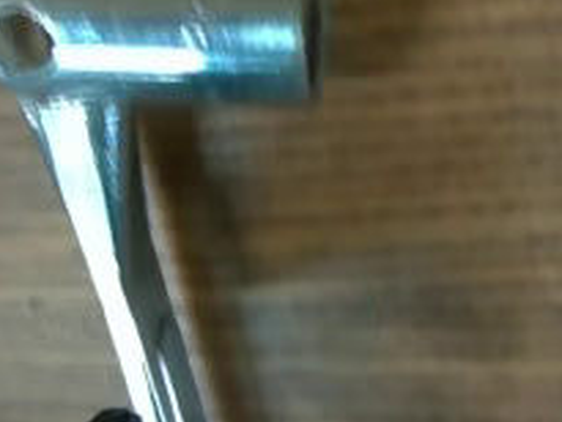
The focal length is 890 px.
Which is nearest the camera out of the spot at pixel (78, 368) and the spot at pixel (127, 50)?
the spot at pixel (127, 50)
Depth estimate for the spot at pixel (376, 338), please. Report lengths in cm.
around 11.1 centimeters
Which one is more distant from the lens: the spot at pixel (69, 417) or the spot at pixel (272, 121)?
the spot at pixel (69, 417)
